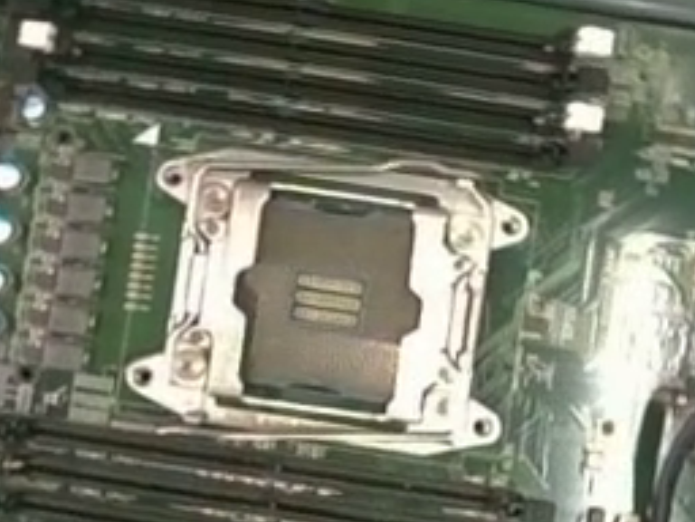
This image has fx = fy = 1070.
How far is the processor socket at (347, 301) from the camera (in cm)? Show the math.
Real size ≈ 8.5 cm
Opposite edges: (175, 285), (480, 315)
Size in pixels = √((480 − 175)² + (315 − 285)²) = 306 px
Depth = focal length × real size ÷ size in pixels = 1070 × 8.5 ÷ 306 = 29.7 cm
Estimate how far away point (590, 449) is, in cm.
29.7
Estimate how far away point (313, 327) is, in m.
0.30
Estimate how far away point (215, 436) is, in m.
0.30
